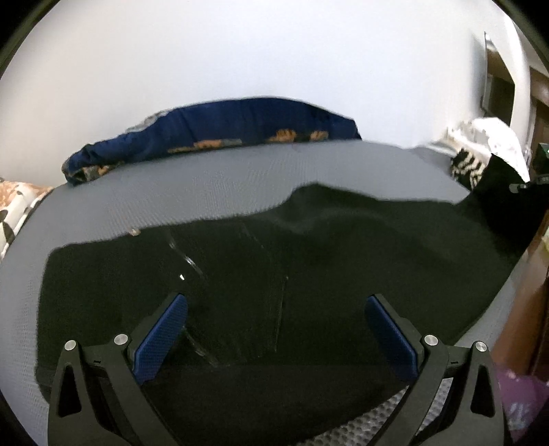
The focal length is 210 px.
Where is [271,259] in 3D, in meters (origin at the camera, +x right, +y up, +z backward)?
(-0.003, -0.025, -0.182)

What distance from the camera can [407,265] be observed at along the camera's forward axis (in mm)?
187

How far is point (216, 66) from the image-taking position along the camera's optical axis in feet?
1.347

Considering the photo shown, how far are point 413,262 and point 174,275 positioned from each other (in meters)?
0.231

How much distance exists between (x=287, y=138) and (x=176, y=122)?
0.884 feet

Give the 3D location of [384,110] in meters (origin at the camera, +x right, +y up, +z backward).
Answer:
(0.402, 0.440, -0.604)

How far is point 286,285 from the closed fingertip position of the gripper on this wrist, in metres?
0.039

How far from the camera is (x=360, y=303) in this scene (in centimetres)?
15.5

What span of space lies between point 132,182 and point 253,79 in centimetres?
40.3

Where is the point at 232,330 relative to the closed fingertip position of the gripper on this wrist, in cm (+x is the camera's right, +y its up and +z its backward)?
(-2.9, -3.4, -0.3)

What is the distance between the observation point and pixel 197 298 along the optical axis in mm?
146

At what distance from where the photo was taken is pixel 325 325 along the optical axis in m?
0.140

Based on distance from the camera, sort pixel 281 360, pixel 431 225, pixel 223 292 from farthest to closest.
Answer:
pixel 431 225 → pixel 223 292 → pixel 281 360

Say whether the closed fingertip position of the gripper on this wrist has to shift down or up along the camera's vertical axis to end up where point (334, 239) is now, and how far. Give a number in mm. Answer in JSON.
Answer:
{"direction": "up", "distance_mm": 26}

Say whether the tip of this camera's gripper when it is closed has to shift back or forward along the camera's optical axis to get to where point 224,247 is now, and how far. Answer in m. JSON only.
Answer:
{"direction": "forward", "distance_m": 0.039}

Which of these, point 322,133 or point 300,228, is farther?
point 322,133

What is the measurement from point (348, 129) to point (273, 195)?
0.416 metres

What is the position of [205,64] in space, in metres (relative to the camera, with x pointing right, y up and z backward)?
(-0.179, 0.430, -0.399)

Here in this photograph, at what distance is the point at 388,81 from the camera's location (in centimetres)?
53.5

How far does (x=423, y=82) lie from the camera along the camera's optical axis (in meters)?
0.551

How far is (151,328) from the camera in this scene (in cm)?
7.2

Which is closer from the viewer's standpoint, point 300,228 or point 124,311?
point 124,311

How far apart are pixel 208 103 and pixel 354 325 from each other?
0.511 m

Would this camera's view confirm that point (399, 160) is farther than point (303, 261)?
Yes

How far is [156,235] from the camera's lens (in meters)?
0.154

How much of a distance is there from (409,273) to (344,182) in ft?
0.669

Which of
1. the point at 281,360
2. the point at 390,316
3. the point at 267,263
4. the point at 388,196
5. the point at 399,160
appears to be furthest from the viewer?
the point at 399,160
